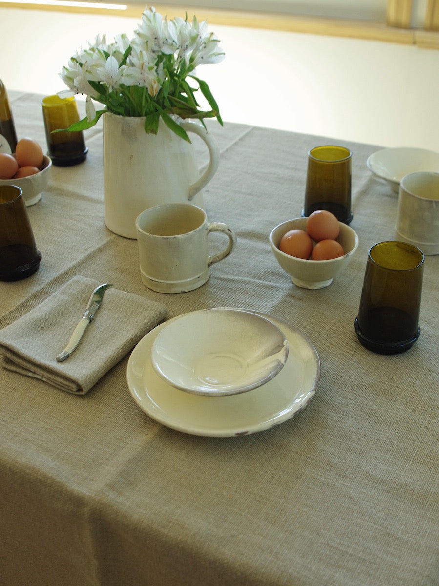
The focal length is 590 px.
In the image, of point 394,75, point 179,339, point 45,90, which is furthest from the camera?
point 45,90

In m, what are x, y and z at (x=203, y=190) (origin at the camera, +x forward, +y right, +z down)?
(1.06, -0.03, -0.18)

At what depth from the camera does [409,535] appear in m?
0.49

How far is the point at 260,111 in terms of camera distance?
2.44 meters

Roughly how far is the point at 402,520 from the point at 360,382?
18 centimetres

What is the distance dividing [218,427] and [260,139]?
0.80 meters

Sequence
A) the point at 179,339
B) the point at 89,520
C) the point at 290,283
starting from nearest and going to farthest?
the point at 89,520 → the point at 179,339 → the point at 290,283

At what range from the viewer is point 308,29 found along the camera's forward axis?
2.12 metres

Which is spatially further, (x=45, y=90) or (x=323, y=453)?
(x=45, y=90)

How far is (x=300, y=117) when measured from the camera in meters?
2.35

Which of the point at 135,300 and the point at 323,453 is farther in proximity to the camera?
the point at 135,300

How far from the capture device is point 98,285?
31.1 inches

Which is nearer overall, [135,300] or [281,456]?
[281,456]

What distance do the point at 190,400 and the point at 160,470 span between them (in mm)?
80

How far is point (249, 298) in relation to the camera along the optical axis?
2.61 ft

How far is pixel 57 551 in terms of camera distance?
0.59 metres

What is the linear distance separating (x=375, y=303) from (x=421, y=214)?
8.4 inches

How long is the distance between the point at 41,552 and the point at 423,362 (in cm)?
46

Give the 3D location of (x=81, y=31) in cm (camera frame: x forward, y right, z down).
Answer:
(264, -61, -116)

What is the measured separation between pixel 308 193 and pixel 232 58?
1635mm

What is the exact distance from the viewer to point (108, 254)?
2.94ft

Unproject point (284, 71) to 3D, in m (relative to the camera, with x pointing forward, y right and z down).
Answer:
(2.29, 0.25, -0.85)

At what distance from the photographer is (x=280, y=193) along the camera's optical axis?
40.8 inches
